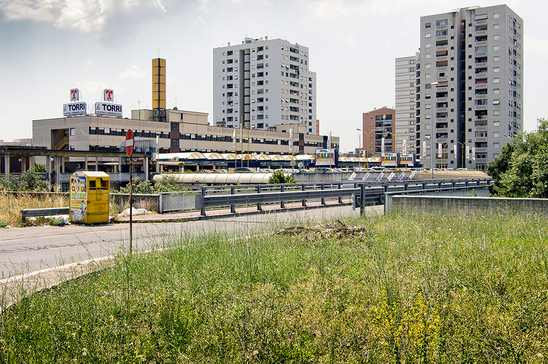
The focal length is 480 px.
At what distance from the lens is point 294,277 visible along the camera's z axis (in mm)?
6656

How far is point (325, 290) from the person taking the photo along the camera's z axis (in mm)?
5949

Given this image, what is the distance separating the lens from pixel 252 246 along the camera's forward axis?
27.7 feet

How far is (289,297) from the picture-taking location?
18.5ft

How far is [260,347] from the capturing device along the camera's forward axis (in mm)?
4551

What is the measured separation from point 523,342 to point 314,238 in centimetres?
537

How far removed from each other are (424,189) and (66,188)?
4442 cm

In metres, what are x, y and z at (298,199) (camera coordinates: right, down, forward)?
(1.25, 0.85, 24.05)

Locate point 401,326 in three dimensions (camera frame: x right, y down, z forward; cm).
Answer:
(125, 142, 471)

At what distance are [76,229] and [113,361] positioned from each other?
1277 centimetres

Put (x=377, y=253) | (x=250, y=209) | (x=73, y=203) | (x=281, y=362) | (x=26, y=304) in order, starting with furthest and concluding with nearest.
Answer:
(x=250, y=209), (x=73, y=203), (x=377, y=253), (x=26, y=304), (x=281, y=362)

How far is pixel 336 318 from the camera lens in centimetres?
504

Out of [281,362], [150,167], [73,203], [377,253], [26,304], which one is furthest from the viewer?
[150,167]

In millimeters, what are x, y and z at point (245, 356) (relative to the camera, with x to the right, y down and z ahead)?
(-257, 1580, 4375)

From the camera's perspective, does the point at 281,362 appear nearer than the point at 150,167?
Yes

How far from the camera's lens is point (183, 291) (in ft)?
18.9

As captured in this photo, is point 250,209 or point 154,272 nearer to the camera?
point 154,272

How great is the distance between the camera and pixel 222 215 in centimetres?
2039

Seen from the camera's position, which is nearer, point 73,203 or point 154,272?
point 154,272

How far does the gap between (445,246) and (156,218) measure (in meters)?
12.7

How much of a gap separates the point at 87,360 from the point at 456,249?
6186 mm

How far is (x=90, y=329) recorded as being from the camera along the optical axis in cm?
493

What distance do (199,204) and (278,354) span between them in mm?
15676
